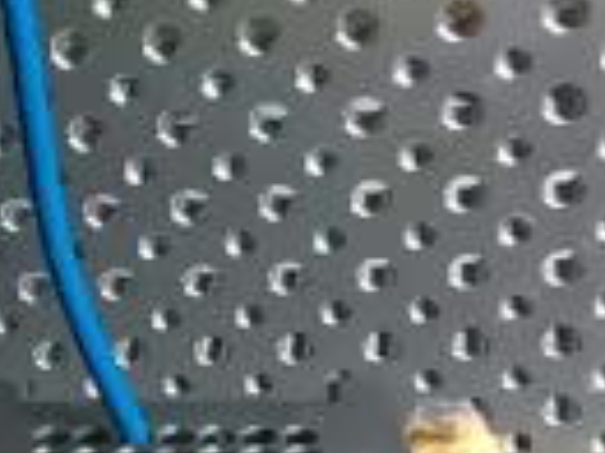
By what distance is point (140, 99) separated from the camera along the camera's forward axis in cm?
29.5

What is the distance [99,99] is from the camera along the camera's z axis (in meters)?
0.296

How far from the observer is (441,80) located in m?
0.289

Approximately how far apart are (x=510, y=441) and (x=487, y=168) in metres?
0.075

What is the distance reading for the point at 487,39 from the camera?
0.284m

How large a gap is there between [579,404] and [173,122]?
115 mm

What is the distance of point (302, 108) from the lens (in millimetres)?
294

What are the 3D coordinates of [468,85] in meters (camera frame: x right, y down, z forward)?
(0.034, -0.029, 0.289)

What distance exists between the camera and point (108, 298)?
0.323 m

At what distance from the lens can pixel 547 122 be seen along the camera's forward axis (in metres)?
0.292

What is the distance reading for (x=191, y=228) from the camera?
311mm

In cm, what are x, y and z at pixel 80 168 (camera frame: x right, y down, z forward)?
(-4.9, -1.3, 30.4)

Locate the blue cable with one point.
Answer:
(30, 104)
